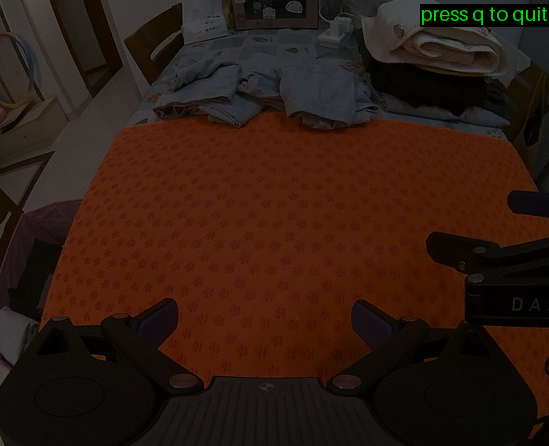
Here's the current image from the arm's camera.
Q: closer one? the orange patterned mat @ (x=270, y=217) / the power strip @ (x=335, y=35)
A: orange patterned mat
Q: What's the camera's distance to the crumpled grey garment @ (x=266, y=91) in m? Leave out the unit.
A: 0.422
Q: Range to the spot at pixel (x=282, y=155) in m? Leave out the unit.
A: 0.389
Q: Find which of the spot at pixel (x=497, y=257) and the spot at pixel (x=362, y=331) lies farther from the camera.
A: spot at pixel (x=362, y=331)
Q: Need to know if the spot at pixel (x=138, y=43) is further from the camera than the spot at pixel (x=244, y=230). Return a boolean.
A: true
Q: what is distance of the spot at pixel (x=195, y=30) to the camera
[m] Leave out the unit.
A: 0.686
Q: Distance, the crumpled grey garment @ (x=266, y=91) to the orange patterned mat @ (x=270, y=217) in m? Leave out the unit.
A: 0.231
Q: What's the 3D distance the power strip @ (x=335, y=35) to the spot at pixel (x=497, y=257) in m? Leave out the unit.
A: 0.726
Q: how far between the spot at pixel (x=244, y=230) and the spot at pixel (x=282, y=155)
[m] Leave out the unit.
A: 0.133
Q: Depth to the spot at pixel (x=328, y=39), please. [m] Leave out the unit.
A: 0.607
